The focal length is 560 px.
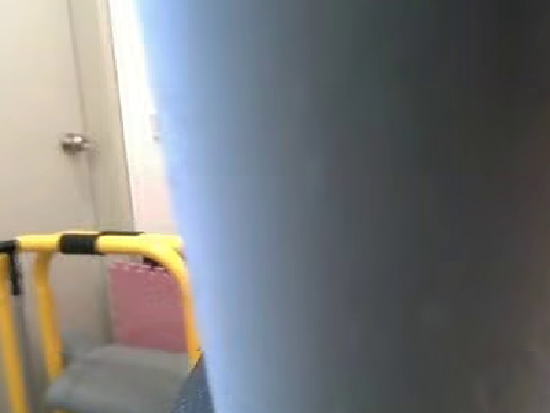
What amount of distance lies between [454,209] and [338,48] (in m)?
0.015

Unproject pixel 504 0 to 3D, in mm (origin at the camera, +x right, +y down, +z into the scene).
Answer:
(16, -15, 40)

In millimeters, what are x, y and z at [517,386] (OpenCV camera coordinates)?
(21, 15, 47)

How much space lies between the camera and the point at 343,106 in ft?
0.139

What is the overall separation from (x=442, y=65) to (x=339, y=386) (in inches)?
1.08

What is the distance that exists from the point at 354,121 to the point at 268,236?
1.2 centimetres

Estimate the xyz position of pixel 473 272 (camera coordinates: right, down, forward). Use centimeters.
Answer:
(1.6, 0.5, 4.4)

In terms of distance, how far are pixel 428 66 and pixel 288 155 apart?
0.012 m

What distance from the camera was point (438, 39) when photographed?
0.041m

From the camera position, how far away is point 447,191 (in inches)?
1.68

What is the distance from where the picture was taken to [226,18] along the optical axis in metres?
0.042

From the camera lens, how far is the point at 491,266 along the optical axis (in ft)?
0.143

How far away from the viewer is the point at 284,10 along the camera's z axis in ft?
0.136

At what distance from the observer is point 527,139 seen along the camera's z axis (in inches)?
1.64

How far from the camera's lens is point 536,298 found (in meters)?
0.044

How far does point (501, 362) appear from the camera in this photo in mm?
46
